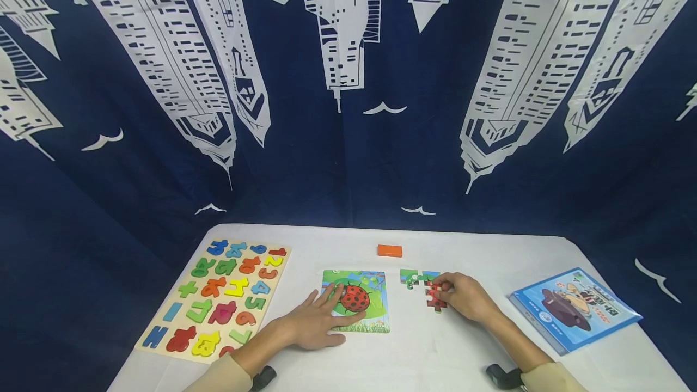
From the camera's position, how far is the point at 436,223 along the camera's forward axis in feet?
2.334

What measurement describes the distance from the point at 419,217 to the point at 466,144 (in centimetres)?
26.0

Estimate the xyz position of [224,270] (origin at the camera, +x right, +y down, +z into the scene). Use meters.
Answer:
(-0.285, 0.200, 0.630)

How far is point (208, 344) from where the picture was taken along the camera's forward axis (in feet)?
1.652

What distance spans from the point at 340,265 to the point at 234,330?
10.60 inches

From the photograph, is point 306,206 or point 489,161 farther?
point 306,206

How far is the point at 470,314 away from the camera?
472mm

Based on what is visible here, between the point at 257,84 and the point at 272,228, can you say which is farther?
the point at 272,228

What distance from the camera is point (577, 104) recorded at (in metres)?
0.401

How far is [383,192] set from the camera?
62.9 cm

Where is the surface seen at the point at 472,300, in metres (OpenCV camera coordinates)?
(0.241, 0.213, 0.478)

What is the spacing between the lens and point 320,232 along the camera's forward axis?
74.2 cm

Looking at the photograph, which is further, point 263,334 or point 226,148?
point 226,148

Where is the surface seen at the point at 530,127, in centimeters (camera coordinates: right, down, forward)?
(32.9, -13.3, 45.1)

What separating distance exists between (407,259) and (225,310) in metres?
0.439

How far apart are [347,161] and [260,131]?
0.610 ft

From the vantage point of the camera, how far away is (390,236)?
0.748 metres

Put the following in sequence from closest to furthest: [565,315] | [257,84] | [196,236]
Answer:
[257,84] < [565,315] < [196,236]

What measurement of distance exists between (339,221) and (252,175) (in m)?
0.269

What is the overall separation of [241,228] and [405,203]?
46.7cm

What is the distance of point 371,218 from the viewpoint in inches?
27.80

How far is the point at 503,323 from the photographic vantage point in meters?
0.436

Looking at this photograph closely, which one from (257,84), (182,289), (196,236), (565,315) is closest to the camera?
(257,84)
